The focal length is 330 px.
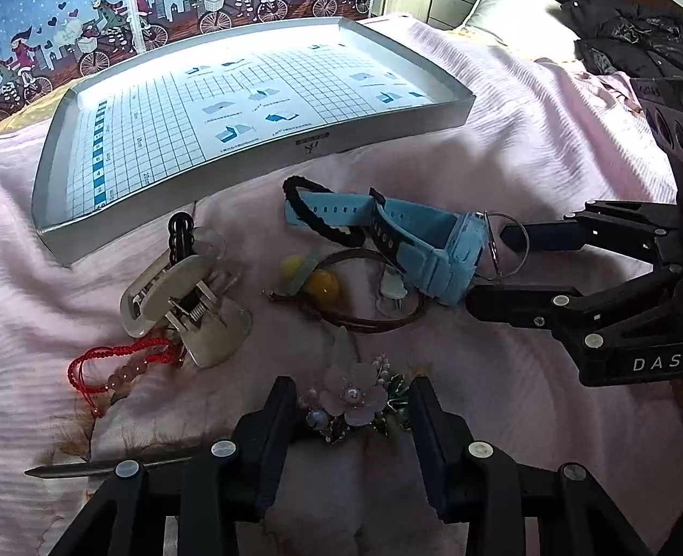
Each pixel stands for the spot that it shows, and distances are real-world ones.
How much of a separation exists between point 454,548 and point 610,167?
0.378 m

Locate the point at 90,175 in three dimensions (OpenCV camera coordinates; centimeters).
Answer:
(-19.4, -8.3, 19.4)

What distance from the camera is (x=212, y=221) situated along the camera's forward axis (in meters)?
0.182

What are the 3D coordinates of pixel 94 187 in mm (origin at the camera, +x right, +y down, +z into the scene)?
(-185, -72, 190)

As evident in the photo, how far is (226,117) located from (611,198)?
0.360 meters

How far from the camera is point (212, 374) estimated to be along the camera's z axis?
0.123 meters

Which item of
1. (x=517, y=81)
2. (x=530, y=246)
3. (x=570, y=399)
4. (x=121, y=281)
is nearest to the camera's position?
(x=570, y=399)

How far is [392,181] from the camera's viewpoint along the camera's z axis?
208 millimetres

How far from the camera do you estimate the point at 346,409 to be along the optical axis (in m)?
0.109

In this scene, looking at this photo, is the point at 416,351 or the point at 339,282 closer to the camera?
the point at 416,351

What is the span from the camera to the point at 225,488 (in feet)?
0.203

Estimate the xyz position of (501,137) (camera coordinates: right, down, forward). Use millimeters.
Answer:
(142, -129, 255)

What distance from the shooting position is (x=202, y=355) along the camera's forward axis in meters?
0.130

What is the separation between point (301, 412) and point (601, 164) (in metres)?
0.385

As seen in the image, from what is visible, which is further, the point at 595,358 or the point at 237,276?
the point at 237,276

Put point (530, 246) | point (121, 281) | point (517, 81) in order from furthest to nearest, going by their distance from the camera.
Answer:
point (517, 81) → point (530, 246) → point (121, 281)

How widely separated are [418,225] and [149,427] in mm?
167

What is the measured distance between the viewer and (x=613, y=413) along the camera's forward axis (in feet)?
0.393

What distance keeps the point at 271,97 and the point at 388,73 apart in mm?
140

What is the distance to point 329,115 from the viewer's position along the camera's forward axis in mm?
248

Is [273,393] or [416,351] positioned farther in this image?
[416,351]

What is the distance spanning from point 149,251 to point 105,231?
32mm

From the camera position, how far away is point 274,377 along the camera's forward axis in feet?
0.394
